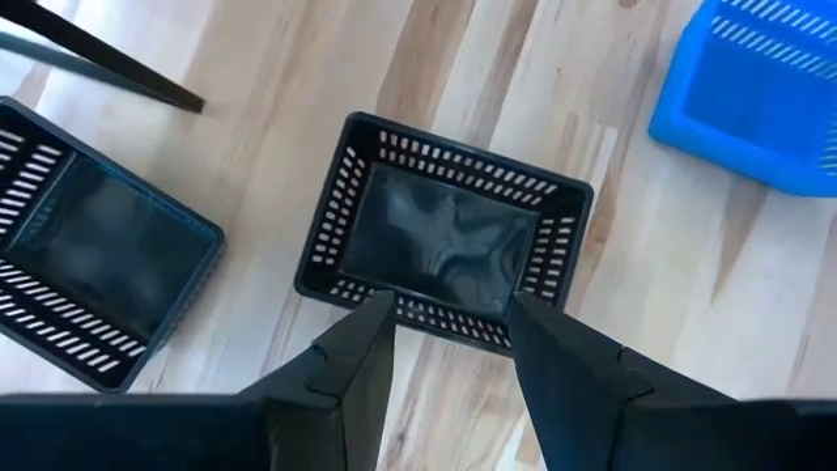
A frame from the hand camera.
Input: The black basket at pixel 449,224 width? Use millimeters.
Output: That'd be about 158 millimeters.
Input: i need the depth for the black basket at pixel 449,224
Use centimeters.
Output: 30.7 centimeters or so.
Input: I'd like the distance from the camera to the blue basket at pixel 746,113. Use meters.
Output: The camera is 0.320 meters from the blue basket at pixel 746,113.
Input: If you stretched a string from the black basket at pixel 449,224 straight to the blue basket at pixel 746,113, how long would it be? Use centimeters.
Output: My estimate is 24.4 centimeters.
